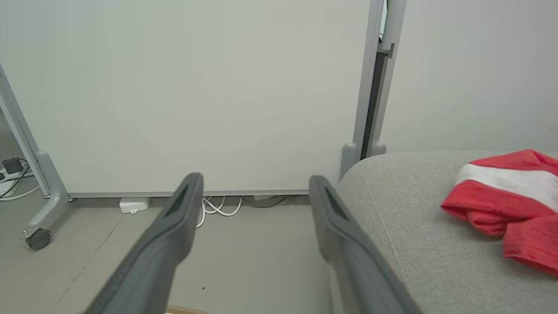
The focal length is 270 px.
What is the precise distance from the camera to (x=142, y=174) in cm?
82.1

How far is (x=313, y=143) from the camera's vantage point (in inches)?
30.73

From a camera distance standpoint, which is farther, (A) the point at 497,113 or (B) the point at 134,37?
(A) the point at 497,113

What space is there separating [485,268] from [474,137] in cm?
63.3

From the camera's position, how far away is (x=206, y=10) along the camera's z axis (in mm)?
610

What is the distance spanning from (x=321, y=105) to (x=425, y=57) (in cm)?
26.4

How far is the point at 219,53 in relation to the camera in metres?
0.656

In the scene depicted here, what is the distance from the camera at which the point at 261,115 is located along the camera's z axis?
0.735 metres

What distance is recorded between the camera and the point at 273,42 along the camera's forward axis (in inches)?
25.53

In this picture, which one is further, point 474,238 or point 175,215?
point 474,238

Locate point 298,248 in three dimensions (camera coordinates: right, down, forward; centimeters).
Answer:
(5.4, 25.5, 74.6)

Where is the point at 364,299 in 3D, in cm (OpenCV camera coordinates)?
(2.0, 3.3, 6.3)

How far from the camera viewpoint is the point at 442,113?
2.424 feet

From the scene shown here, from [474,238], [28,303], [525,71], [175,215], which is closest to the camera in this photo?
[175,215]

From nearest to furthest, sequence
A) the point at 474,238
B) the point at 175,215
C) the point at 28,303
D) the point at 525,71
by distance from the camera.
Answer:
1. the point at 175,215
2. the point at 474,238
3. the point at 28,303
4. the point at 525,71

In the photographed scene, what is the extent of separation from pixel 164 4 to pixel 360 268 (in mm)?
710

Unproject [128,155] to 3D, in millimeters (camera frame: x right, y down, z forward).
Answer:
(-458, -6, 786)

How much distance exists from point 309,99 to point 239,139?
0.222m

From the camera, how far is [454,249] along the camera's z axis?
289 millimetres

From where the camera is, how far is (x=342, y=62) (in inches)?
26.61

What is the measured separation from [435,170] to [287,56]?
0.419 meters

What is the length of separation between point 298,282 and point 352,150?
0.389 m
